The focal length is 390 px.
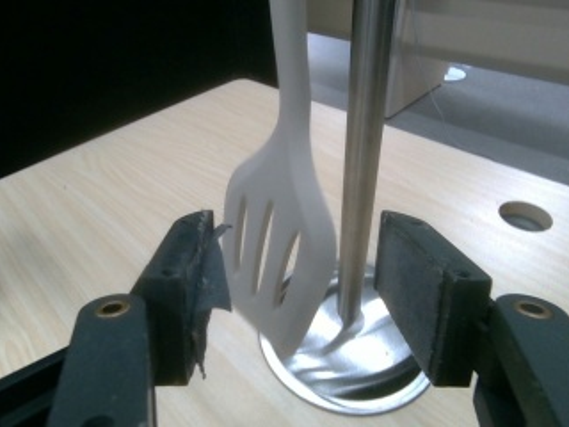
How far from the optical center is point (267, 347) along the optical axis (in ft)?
1.02

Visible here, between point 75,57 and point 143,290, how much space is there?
766 millimetres

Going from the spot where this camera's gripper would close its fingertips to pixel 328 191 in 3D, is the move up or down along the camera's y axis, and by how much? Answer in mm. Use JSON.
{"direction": "up", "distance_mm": 35}

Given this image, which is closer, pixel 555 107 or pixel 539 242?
pixel 539 242

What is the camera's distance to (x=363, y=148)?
220mm

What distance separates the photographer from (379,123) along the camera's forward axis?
0.693 ft

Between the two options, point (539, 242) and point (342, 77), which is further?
point (342, 77)

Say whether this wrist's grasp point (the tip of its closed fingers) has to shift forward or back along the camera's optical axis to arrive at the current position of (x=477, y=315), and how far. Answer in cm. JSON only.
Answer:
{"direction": "back", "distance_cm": 4.0}

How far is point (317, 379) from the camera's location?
0.955 ft

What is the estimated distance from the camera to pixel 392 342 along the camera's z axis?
0.31 m

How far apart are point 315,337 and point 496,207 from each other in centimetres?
26.0

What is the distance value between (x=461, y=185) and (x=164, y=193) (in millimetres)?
353

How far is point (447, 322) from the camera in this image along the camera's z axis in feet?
0.24

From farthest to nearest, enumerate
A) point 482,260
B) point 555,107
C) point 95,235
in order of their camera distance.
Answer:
point 555,107, point 95,235, point 482,260

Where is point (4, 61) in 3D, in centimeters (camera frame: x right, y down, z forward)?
(-46.0, -25.0, 60.1)

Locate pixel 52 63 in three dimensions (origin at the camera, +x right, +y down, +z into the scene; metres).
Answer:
(-0.410, -0.266, 0.653)

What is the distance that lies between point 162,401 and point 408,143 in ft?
1.42

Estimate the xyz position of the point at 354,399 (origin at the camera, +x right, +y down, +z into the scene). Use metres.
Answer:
(0.050, 0.134, 0.281)

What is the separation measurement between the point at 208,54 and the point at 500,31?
1.14 meters

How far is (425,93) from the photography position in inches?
81.76

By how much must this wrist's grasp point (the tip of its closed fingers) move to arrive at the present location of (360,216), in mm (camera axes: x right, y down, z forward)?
(46, -7, 135)

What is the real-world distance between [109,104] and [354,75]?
0.70 metres

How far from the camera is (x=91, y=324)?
0.194 ft

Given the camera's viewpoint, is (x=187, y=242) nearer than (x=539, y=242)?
Yes

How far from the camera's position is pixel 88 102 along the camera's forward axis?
72.1 cm

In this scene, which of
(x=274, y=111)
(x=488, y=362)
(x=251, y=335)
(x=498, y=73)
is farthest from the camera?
(x=498, y=73)

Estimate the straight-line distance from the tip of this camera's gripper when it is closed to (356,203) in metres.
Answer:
0.14
